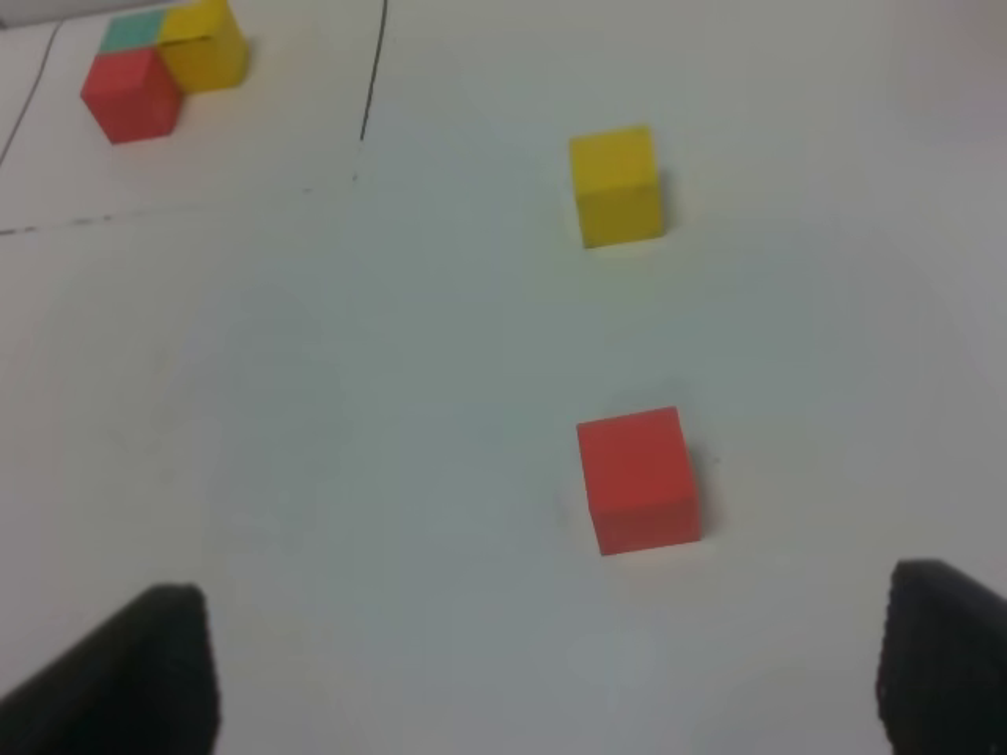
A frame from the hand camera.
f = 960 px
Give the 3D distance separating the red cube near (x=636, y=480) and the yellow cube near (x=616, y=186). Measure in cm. 15.8
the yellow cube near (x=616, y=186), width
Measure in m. 0.039
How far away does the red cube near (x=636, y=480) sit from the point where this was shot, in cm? 36.5
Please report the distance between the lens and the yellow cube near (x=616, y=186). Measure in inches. 17.9
